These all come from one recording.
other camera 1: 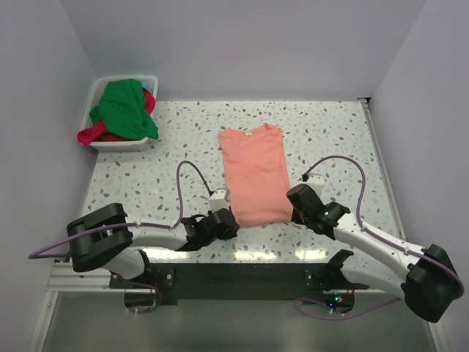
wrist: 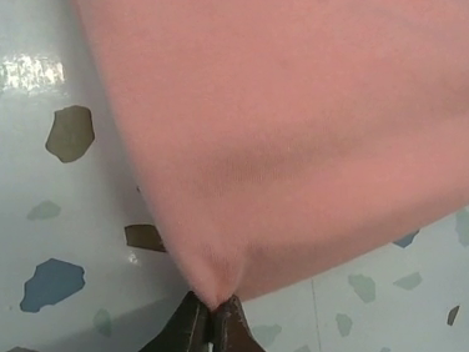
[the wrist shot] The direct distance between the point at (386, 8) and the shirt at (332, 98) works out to 41 mm.
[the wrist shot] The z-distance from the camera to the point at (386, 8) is 175 mm.
